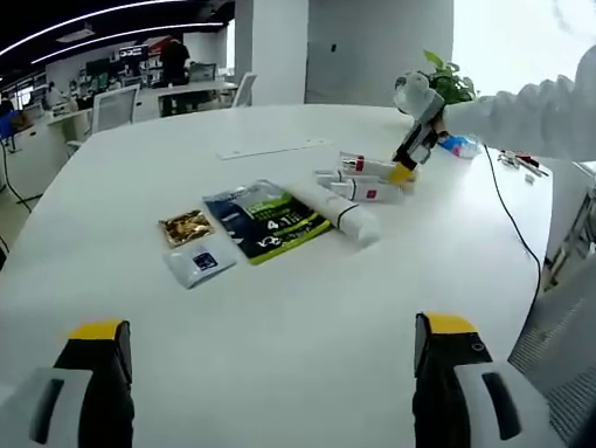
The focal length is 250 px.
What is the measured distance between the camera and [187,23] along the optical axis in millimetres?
3743

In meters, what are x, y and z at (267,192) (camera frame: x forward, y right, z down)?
(0.384, -0.048, -0.049)

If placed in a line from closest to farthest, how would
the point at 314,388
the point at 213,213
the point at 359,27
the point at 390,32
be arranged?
the point at 314,388 < the point at 213,213 < the point at 390,32 < the point at 359,27

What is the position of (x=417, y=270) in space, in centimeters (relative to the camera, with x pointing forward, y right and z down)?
(27.2, 14.6, 5.8)

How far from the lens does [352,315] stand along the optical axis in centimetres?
22.2

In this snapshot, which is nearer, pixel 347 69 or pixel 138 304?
pixel 138 304

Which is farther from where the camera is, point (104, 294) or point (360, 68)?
point (360, 68)

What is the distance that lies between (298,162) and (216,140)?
0.247 metres

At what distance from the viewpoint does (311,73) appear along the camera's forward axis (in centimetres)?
337.0

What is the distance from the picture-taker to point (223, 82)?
8.758ft

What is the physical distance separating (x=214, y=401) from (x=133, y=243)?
0.221m

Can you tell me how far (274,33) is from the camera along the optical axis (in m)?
2.211

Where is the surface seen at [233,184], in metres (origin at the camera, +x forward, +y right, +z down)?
(0.407, -0.110, -0.067)

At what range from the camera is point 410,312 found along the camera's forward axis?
0.734ft

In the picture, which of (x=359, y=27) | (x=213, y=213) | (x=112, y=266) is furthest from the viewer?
(x=359, y=27)

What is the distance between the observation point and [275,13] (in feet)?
6.786

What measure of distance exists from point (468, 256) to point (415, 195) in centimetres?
16.7

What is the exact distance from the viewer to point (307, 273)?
10.34 inches

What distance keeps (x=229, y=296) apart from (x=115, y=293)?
0.127 meters

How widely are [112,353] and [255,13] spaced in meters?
3.059

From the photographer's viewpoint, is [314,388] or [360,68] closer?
[314,388]

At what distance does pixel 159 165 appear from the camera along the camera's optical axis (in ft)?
1.496

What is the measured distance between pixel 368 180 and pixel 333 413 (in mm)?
334
